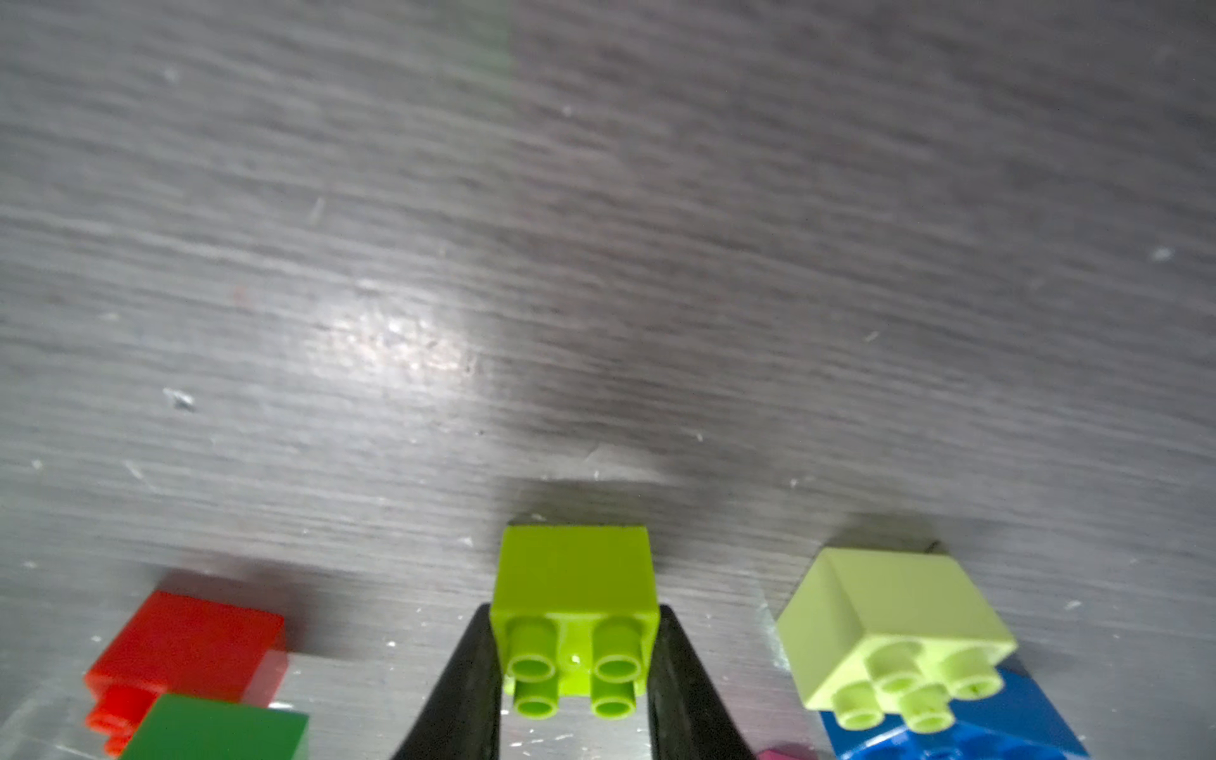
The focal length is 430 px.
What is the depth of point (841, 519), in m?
0.094
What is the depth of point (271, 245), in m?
0.062
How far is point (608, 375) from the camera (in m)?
0.074
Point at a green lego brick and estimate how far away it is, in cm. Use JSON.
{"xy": [893, 634], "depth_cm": 8.5}
